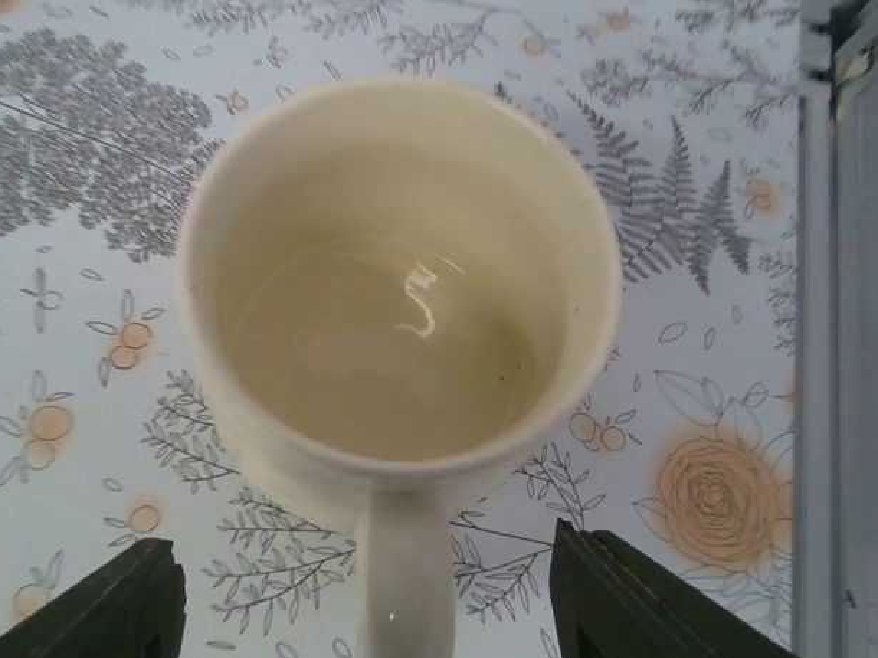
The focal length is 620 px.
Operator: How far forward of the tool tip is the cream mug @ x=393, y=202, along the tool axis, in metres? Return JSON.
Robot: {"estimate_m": 0.102}
